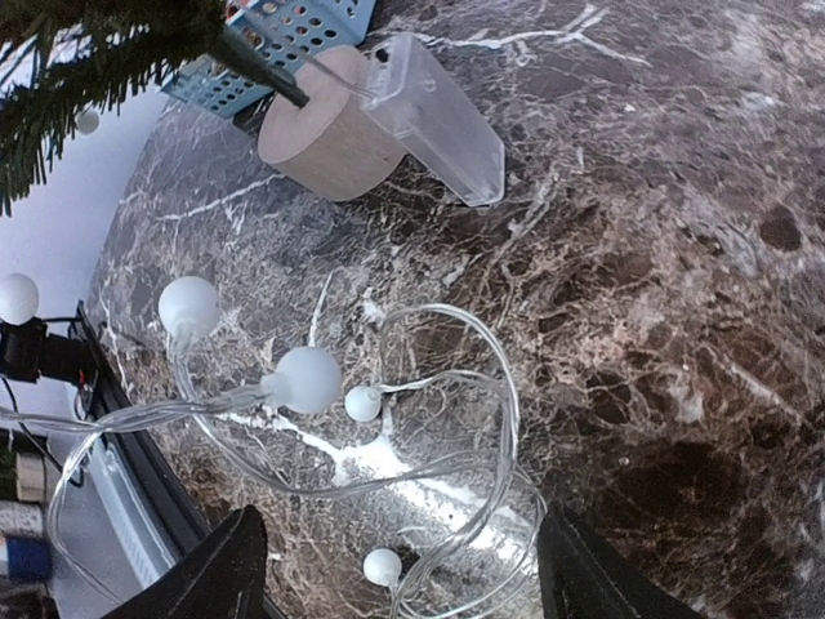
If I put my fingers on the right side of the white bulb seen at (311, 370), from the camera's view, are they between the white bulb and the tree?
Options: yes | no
no
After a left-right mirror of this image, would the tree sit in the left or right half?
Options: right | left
right
